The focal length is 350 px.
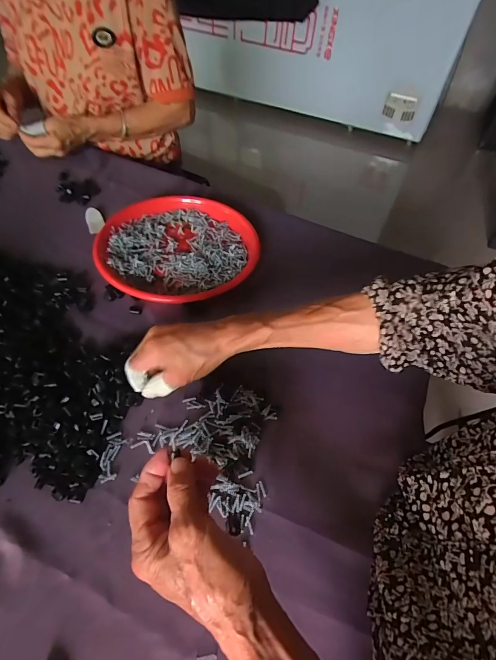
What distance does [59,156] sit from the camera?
0.660 metres

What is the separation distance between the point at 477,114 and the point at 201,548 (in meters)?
2.799

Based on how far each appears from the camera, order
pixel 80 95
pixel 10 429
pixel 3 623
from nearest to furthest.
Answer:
pixel 3 623
pixel 10 429
pixel 80 95

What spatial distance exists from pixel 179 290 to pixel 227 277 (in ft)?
0.241

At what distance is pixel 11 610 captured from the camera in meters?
0.282

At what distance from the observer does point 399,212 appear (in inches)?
81.24

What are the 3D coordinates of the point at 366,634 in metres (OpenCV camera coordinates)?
(0.096, 0.246, 0.285)

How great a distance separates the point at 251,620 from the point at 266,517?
0.122 m

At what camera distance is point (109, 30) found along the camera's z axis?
0.603 m

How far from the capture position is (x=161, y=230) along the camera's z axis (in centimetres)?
57.6

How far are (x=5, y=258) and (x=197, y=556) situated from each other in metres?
0.490

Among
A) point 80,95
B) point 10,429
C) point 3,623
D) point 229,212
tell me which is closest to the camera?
point 3,623

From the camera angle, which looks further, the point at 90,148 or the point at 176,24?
the point at 90,148

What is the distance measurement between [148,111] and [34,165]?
23.8 centimetres

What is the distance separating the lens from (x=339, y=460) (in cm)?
37.5

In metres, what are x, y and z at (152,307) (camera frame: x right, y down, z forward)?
(-0.129, -0.031, 0.477)

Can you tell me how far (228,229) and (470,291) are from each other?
0.396m

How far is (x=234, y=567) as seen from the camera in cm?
22.4

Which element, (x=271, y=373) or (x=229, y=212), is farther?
(x=229, y=212)

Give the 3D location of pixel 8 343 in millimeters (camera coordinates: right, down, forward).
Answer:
(-278, 16, 409)

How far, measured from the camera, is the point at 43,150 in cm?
65.3

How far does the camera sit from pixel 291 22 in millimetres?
1559

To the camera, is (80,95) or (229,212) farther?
(80,95)
